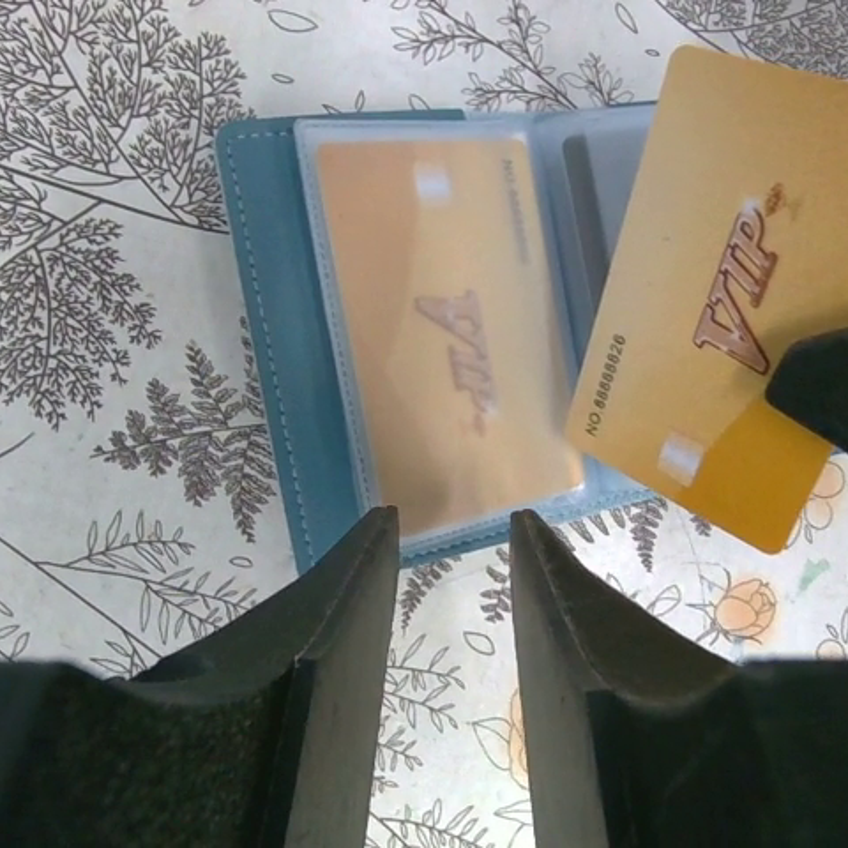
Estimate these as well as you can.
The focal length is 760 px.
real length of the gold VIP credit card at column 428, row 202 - 0.088m
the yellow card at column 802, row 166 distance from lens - 0.127m
